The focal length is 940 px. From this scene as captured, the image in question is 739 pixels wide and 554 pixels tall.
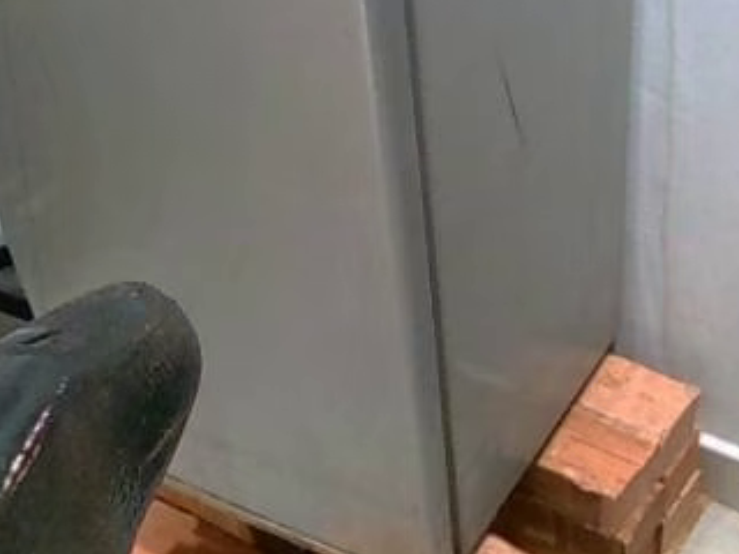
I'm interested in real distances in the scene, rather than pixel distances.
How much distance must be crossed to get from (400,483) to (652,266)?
42.5 centimetres

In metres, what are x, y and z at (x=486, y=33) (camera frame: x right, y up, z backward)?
(0.078, 0.164, -0.618)

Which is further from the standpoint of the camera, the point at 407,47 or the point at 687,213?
the point at 687,213

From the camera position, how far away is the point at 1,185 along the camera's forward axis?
2.740ft

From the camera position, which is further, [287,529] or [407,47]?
[287,529]

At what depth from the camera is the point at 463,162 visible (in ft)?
2.075

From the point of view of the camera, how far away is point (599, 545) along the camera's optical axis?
37.06 inches

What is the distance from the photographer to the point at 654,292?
3.329 ft

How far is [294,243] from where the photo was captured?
2.109 ft

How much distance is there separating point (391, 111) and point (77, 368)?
486 millimetres

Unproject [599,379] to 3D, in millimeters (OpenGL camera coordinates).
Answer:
(253, -113, -1010)

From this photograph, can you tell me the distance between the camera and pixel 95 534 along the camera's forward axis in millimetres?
77

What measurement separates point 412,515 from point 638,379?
369 millimetres

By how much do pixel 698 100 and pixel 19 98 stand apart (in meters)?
0.607

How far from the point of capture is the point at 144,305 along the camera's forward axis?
0.310 feet

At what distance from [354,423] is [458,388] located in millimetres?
86

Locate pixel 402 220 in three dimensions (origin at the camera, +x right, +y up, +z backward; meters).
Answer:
(0.021, 0.036, -0.590)

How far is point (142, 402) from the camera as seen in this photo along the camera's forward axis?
0.087 m

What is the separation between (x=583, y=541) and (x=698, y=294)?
0.288 m

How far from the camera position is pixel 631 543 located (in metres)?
0.945
